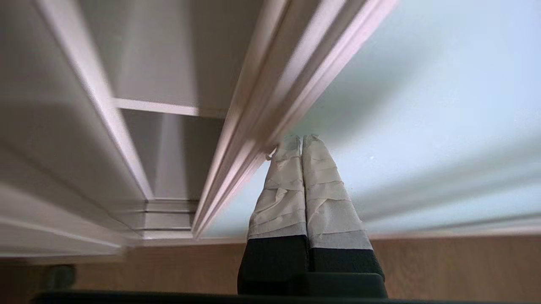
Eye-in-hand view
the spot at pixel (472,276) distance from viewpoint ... 38.0 in.
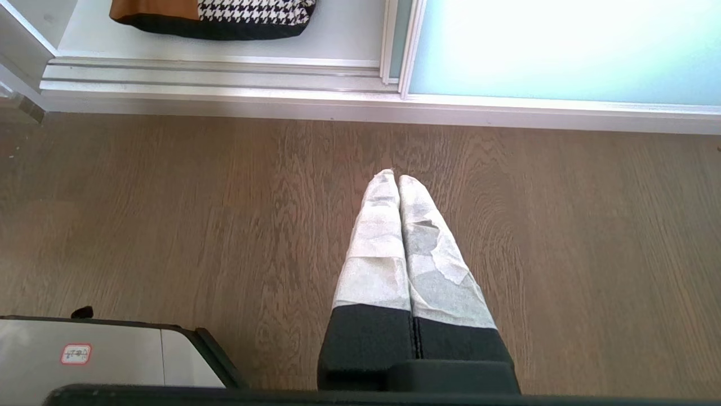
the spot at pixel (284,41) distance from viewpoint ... 32.6 in.
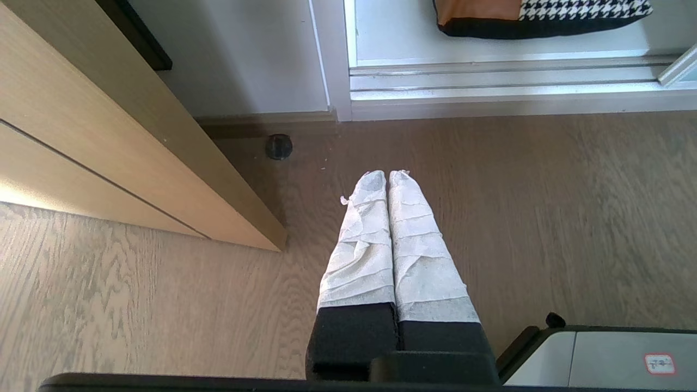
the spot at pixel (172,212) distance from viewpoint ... 21.3 in.
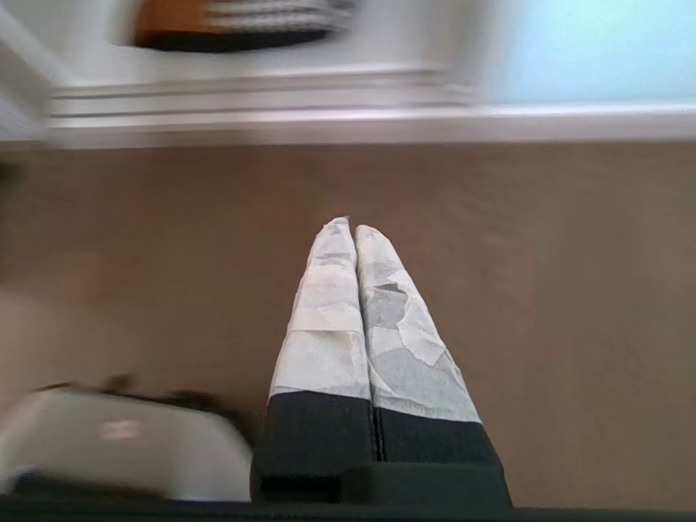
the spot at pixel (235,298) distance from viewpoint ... 32.4 in.
